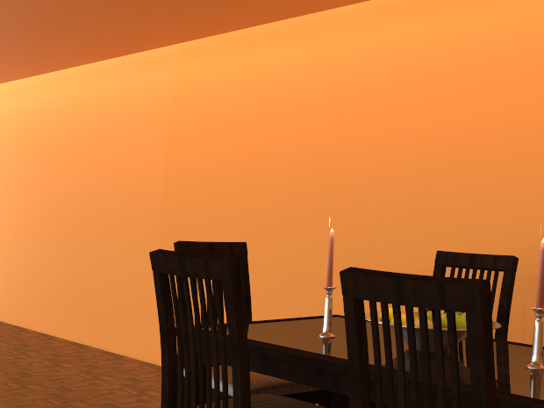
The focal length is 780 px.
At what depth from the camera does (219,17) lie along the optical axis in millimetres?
3280

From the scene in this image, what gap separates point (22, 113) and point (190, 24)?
113 inches

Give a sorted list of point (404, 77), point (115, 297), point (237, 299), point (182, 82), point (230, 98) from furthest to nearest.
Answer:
point (115, 297), point (182, 82), point (230, 98), point (404, 77), point (237, 299)

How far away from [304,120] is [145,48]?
898mm

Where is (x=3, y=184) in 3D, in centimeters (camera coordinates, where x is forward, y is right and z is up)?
(602, -210, 15)

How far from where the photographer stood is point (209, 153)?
425 cm

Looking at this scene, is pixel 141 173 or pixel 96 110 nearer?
pixel 141 173

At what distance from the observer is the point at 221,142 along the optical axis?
419 centimetres

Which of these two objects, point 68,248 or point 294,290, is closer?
point 294,290

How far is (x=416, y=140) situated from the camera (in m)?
3.30

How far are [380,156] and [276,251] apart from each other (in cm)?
76

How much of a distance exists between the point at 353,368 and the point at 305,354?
38cm

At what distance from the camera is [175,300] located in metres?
1.77

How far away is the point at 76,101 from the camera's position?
208 inches

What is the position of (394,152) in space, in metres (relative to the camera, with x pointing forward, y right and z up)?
(3.38, 0.52, 0.22)

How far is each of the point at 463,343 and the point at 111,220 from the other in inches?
128

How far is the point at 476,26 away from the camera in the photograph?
313 cm

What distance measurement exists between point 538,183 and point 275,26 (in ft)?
5.32

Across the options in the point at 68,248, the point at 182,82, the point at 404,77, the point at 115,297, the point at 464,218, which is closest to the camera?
the point at 464,218

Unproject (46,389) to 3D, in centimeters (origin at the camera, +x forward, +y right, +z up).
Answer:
(376, -111, -91)

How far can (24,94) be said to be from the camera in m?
5.82

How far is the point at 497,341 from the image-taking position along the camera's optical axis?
2.12 metres

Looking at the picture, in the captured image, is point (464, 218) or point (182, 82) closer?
point (464, 218)
